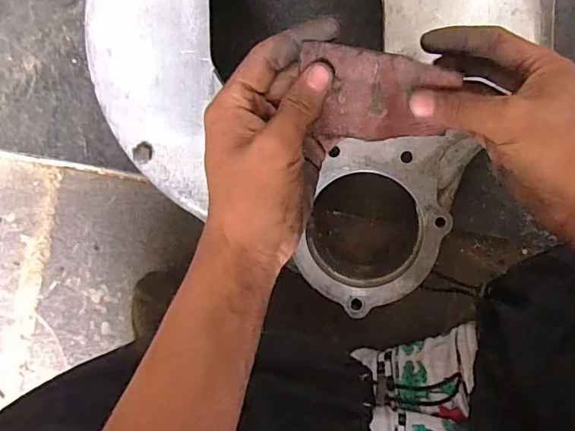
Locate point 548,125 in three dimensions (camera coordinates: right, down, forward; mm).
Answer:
(137, -47, 229)

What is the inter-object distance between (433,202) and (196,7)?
248 millimetres

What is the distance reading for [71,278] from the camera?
53.6 cm

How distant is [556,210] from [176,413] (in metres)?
0.234

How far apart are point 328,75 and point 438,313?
0.276 metres

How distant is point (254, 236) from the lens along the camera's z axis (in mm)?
278

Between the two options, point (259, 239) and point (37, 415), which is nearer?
point (259, 239)

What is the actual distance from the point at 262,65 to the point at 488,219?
0.274 meters

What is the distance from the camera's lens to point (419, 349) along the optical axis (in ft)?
1.386

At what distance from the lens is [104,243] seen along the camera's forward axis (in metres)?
0.524

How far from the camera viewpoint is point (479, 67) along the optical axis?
0.989 ft

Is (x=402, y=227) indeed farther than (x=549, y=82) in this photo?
Yes

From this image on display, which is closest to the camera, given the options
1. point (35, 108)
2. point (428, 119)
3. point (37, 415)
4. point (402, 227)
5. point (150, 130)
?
point (428, 119)

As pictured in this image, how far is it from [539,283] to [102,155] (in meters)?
0.422

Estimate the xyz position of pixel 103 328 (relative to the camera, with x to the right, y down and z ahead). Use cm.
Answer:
(-17.4, 10.7, 53.5)

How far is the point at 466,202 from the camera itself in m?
0.443

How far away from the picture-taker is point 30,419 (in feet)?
1.197

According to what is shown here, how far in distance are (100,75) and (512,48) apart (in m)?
0.326

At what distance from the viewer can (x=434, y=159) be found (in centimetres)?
37.1

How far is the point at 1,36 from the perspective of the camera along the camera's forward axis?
20.56 inches

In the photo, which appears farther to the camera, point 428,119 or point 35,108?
point 35,108

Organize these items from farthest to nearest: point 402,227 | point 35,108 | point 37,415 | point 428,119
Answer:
point 35,108
point 402,227
point 37,415
point 428,119

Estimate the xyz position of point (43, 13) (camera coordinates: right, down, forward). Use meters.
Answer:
(-0.240, -0.206, 0.513)
